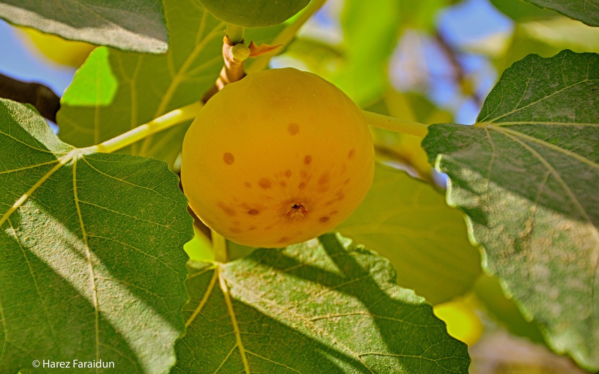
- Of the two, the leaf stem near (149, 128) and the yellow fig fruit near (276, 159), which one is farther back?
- The leaf stem is the farther one.
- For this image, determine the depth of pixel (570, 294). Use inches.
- It's about 6.9 inches away.
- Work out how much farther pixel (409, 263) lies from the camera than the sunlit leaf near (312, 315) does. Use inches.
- 2.9 inches.
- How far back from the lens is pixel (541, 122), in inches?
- It's roughly 8.2 inches from the lens.
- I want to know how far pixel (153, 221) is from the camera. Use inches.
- Depth: 8.0 inches.
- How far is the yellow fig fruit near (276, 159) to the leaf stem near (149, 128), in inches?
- Around 2.2 inches, point to point.
